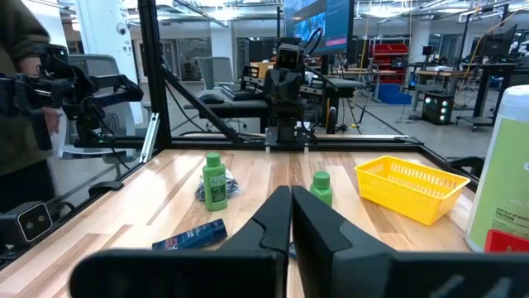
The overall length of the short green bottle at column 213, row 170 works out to 10.1 cm.
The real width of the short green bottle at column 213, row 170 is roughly 3.5 cm.
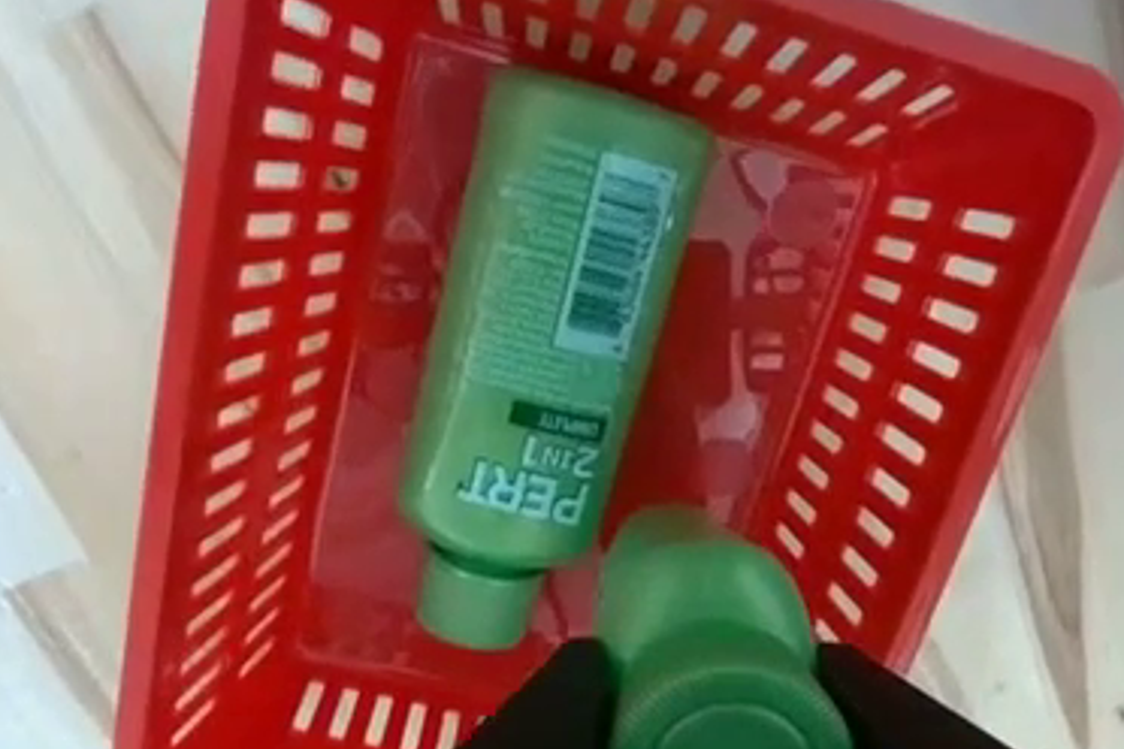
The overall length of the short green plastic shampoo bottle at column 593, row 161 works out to 9.6 cm.
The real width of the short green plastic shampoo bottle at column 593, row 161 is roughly 3.5 cm.
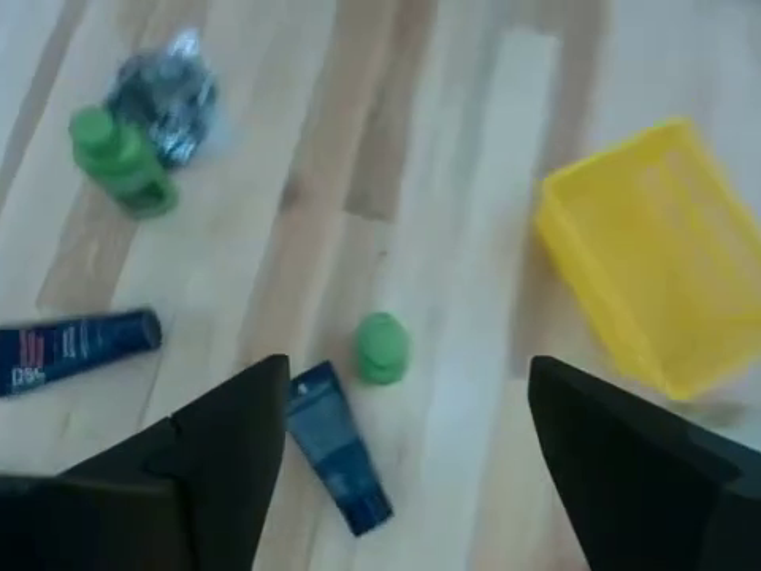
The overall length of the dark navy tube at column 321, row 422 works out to 10.0 cm.
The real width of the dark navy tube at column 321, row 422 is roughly 3.3 cm.
